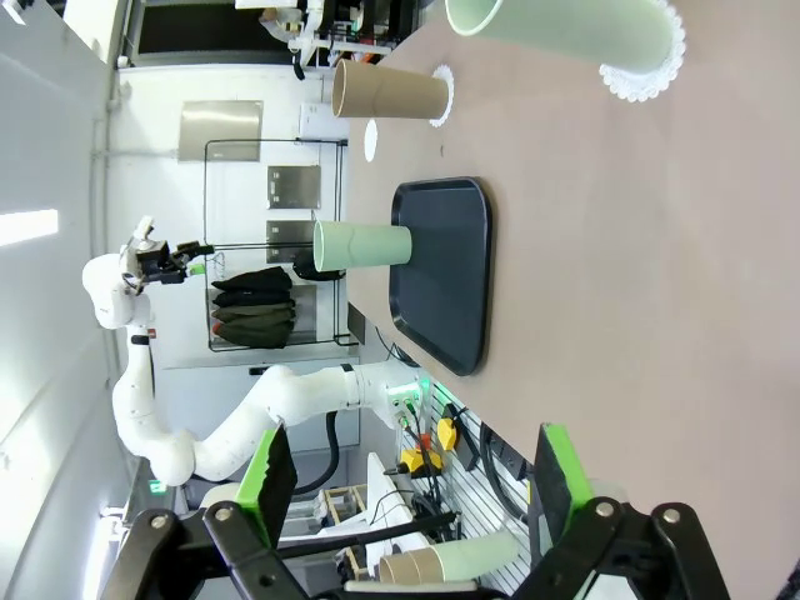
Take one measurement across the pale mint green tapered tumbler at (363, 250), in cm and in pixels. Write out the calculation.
True size ≈ 6.8 cm
Edge pixels: (363, 225), (363, 266)
Size in the image = 266 − 225 = 41 px
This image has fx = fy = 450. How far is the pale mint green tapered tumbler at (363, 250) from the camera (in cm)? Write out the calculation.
Distance from the camera = focal length × true size / size in the image = 450 × 6.8 / 41 = 74.6 cm
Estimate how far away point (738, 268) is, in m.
0.240
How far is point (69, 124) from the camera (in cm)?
260.6
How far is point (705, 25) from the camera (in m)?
0.221
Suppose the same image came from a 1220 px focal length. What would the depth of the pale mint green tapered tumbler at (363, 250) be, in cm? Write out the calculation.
Distance from the camera = focal length × true size / size in the image = 1220 × 6.8 / 41 = 202.3 cm
